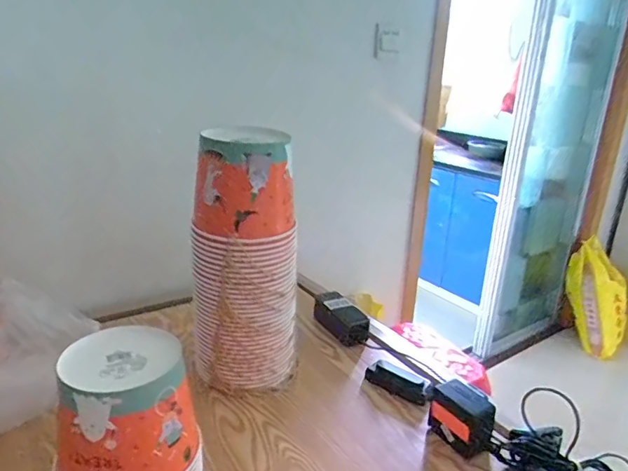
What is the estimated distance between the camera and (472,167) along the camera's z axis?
2501 mm

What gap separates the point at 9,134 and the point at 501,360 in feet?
7.12

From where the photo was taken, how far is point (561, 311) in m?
2.25

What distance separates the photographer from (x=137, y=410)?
0.50 metres

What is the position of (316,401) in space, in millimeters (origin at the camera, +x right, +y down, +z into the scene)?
(4, 256, 757)

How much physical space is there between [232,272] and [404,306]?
1.55 metres

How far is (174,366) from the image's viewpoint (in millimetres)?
553

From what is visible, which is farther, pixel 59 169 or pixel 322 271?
pixel 322 271

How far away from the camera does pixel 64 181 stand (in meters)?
0.99

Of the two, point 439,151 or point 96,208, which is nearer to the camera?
point 96,208

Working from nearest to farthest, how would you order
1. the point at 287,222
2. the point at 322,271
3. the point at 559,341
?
1. the point at 287,222
2. the point at 322,271
3. the point at 559,341

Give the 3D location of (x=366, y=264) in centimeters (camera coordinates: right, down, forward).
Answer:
(21.4, 11.9, 200.9)

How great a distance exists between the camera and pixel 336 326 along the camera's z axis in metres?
0.91

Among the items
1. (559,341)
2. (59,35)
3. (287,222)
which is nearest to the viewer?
(287,222)

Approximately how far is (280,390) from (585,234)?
179.5 centimetres

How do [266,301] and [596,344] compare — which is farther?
[596,344]

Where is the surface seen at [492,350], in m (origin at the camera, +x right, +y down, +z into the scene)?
(0.845, 0.546, 2.319)

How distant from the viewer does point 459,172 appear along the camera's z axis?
254.3cm

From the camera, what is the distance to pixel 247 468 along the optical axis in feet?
2.05

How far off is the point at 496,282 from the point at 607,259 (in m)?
0.47

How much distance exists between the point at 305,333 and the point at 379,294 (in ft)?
3.86

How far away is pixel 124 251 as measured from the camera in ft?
3.44

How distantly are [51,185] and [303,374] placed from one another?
24.93 inches
